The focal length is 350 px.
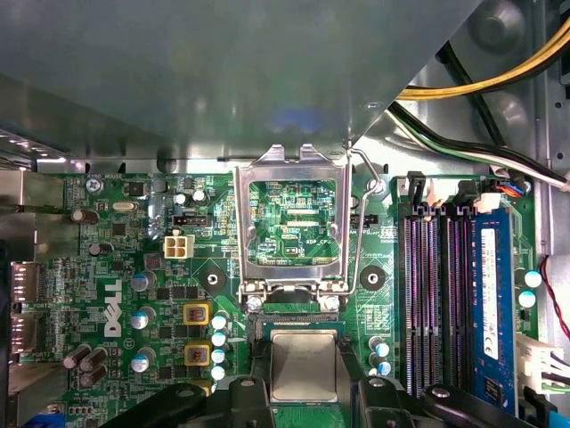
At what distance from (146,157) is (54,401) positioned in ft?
0.397

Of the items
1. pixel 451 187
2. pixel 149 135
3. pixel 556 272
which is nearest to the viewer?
pixel 149 135

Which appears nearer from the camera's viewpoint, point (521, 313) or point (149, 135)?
point (149, 135)

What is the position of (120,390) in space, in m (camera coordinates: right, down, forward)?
(-0.076, 0.080, 0.162)

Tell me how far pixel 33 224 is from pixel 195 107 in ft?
0.281

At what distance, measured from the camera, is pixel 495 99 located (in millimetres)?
184

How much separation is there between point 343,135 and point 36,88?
9.8cm

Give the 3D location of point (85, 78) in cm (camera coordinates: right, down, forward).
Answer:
(-4.8, -3.4, 8.4)

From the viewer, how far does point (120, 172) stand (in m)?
0.173

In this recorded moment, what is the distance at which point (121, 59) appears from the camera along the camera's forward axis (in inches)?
2.95

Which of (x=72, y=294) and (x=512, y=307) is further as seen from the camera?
(x=72, y=294)

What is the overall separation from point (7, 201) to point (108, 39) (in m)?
0.106

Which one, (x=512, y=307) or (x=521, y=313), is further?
(x=521, y=313)

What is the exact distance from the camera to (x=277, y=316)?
0.536ft

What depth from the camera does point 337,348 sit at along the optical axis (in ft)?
0.499

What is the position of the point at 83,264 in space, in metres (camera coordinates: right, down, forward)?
(-0.095, 0.022, 0.165)

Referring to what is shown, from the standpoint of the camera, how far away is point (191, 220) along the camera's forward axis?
0.527ft

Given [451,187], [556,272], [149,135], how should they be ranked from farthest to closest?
[556,272], [451,187], [149,135]

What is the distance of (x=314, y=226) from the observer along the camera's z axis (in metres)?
0.168

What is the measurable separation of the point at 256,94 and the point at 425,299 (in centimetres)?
12.3

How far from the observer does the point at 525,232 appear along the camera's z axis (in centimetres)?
17.1

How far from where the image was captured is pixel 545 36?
18.3 cm
